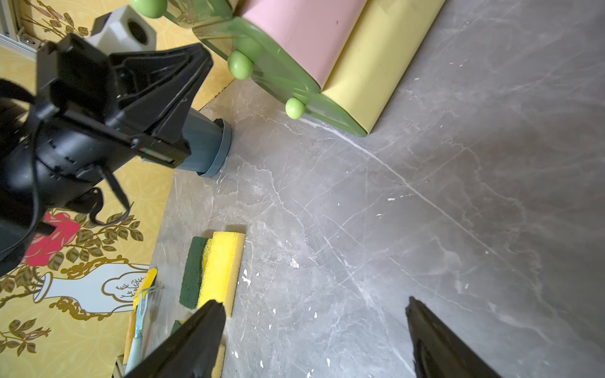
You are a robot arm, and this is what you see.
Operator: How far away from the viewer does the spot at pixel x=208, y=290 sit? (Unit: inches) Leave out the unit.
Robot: 13.3
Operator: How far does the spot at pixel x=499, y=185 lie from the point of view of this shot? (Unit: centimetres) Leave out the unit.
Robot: 14.7
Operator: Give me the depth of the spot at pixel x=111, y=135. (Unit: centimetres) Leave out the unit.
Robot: 17.1
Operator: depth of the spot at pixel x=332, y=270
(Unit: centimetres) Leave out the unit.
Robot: 21.6
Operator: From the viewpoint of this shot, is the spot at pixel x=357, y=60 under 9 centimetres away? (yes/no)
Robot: No.
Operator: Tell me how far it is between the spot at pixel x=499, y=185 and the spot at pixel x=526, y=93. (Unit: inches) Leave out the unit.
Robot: 2.6
